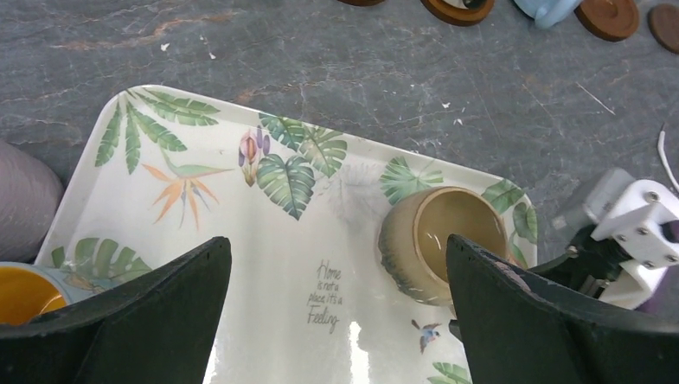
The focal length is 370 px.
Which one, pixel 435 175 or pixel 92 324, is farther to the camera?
pixel 435 175

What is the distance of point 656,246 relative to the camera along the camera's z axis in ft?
0.571

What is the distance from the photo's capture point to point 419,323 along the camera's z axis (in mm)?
353

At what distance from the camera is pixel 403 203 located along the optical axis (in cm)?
32.0

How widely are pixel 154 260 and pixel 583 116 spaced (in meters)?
0.535

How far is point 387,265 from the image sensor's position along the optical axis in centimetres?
35.4

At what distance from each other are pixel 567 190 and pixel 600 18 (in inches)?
11.30

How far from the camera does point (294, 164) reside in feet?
1.224

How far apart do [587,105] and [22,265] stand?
0.605m

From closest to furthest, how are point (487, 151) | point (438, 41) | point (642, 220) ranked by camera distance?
1. point (642, 220)
2. point (487, 151)
3. point (438, 41)

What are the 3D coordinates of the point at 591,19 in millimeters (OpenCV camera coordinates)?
(362, -248, 534)

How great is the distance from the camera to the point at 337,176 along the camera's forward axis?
1.245ft

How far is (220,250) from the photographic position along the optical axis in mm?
138

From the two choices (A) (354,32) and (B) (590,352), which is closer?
(B) (590,352)

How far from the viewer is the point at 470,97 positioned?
1.494ft

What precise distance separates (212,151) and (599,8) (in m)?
0.588

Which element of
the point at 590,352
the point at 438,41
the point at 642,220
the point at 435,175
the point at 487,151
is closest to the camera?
the point at 590,352

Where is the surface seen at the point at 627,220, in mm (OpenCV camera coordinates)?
(139, 14, 178)

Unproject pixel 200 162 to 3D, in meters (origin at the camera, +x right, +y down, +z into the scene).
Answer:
(-0.132, -0.028, 0.354)

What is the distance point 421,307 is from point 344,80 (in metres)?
0.256

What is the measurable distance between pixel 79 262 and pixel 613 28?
722mm

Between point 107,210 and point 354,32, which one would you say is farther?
point 354,32

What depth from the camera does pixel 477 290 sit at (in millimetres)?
113
